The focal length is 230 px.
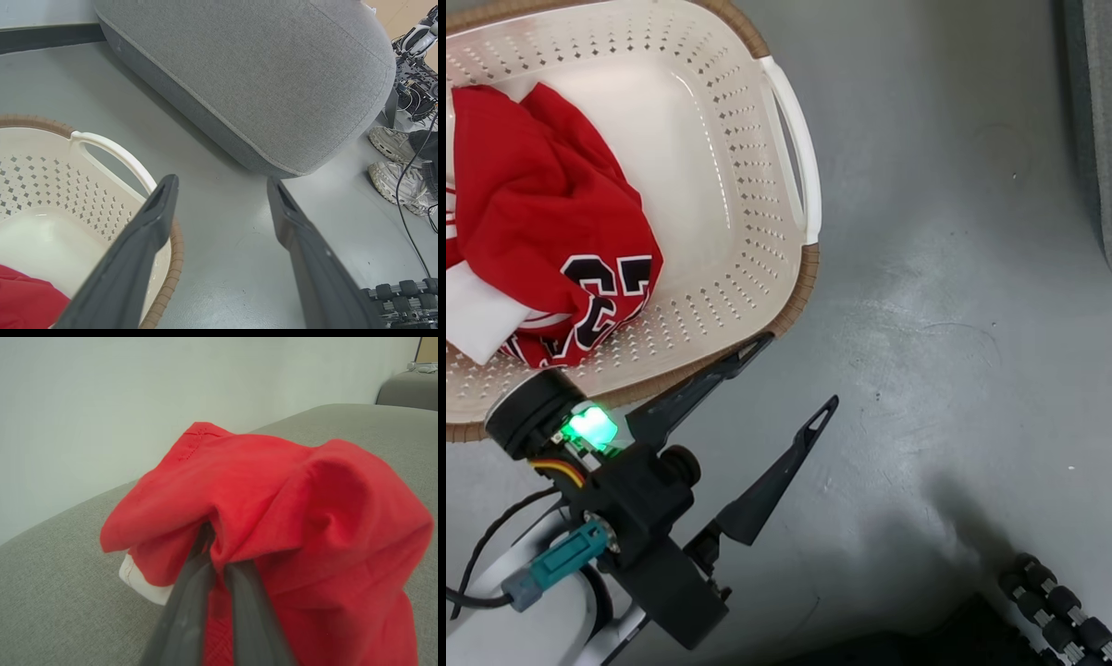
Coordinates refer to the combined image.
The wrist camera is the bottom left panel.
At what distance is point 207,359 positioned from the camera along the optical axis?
42.5 centimetres

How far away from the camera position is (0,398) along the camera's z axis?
0.884 ft

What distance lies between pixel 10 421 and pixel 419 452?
56.8 centimetres

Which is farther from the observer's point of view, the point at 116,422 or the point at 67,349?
the point at 116,422

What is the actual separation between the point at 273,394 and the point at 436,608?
0.564m

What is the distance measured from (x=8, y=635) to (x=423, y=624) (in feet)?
0.869

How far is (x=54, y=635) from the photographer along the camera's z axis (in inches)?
5.25

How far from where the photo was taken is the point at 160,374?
0.383 metres

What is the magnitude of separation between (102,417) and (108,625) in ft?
1.044

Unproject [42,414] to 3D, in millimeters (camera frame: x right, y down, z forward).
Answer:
(-232, -114, 304)

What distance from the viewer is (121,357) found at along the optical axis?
33.7 cm

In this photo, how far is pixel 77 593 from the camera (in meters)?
0.156

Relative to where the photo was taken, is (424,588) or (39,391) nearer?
(424,588)

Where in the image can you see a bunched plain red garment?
(283, 510)

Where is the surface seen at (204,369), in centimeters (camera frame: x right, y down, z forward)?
(-2.7, -24.3, 42.9)

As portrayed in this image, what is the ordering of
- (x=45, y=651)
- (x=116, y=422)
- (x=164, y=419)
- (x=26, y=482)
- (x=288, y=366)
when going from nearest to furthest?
1. (x=45, y=651)
2. (x=26, y=482)
3. (x=116, y=422)
4. (x=164, y=419)
5. (x=288, y=366)

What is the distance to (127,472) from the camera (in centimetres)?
41.0

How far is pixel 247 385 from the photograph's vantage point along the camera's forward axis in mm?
513
